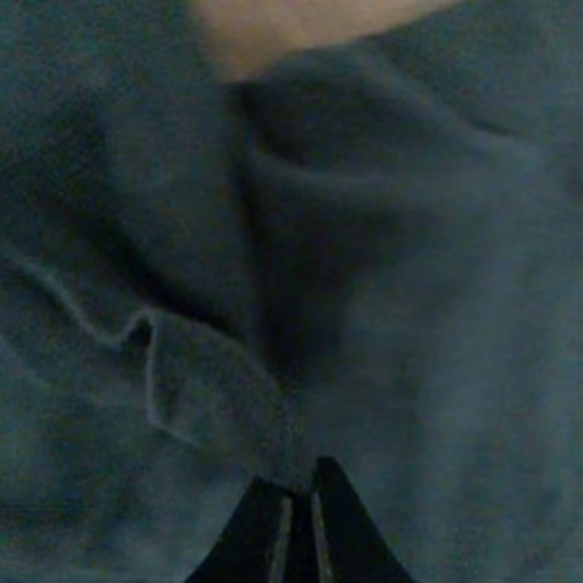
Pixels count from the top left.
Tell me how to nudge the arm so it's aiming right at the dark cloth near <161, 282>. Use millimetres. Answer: 33 to the left, 20 up
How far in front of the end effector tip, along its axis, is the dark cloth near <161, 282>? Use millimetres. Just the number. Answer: 44
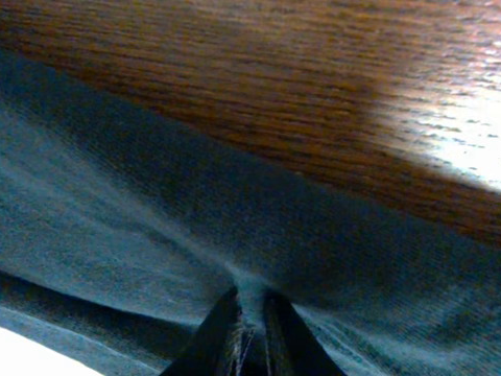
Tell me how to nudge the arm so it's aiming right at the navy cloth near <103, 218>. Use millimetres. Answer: 39 to the left, 26 up
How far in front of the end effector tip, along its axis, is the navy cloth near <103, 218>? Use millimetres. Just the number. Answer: 5
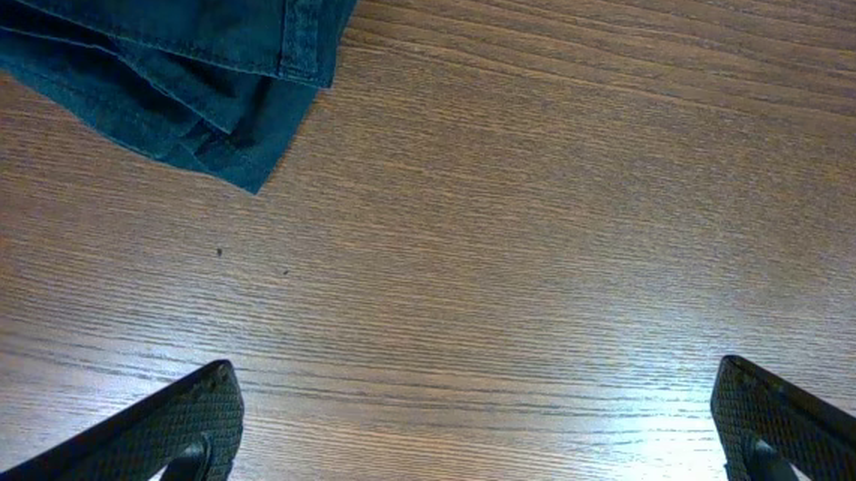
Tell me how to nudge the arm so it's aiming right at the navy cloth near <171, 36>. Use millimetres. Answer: 102 to the left, 54 up
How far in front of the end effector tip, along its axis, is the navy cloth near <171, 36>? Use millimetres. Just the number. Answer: 98
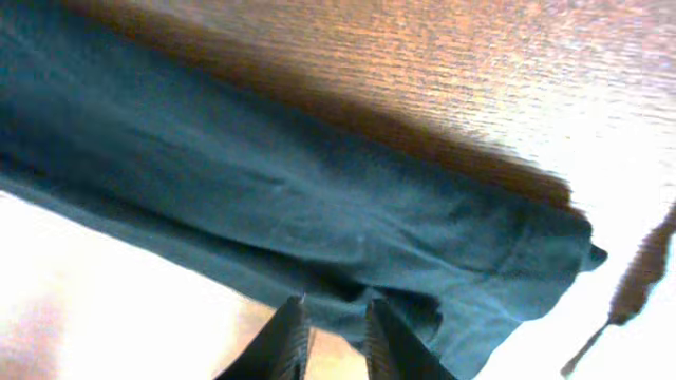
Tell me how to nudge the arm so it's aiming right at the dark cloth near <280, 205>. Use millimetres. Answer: 23 to the left, 5 up
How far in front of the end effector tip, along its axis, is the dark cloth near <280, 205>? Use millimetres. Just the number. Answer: 55
